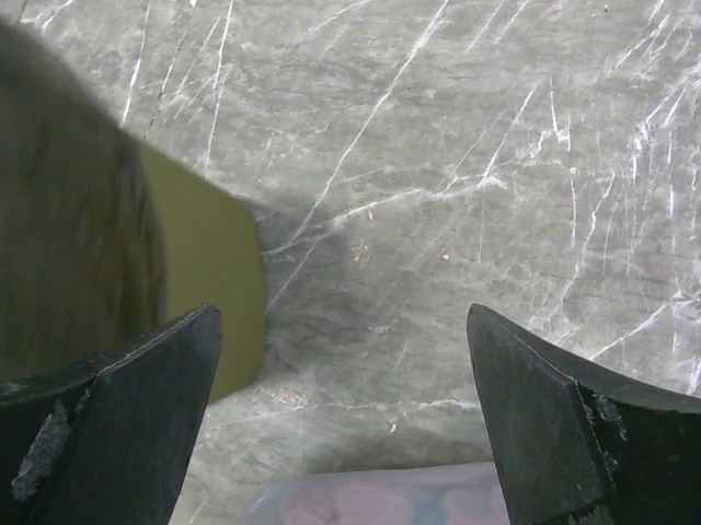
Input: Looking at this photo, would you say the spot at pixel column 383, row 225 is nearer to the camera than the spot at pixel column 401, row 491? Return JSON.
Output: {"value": false}
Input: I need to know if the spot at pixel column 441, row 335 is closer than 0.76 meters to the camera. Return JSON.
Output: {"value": true}
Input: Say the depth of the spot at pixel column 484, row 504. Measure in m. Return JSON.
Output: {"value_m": 0.25}
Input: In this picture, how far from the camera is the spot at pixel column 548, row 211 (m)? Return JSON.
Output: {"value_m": 0.36}
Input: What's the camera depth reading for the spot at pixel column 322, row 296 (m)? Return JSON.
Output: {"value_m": 0.39}
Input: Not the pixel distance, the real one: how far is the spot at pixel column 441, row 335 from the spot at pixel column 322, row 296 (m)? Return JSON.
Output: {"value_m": 0.11}
